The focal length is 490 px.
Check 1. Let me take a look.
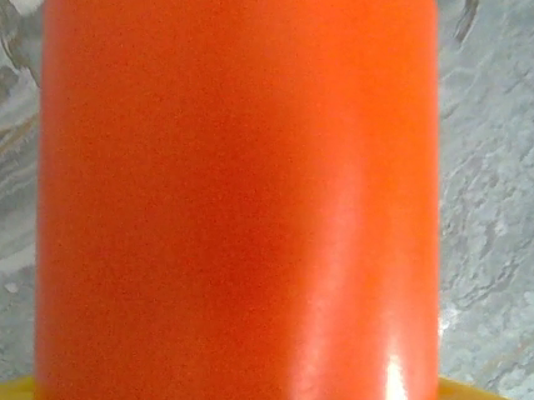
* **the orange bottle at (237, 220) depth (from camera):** 5.3 centimetres
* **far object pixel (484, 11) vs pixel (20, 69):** pixel (484, 11)
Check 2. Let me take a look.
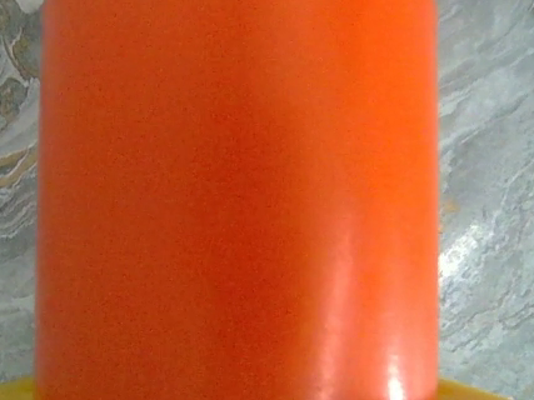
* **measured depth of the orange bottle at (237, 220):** 5.3 centimetres
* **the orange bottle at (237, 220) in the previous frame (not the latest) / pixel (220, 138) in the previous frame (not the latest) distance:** 0.9 centimetres
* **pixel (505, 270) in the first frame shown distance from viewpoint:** 16.5 centimetres
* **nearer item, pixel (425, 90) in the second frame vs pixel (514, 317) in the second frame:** pixel (425, 90) in the second frame
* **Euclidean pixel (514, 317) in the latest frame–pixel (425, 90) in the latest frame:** 10.9 centimetres
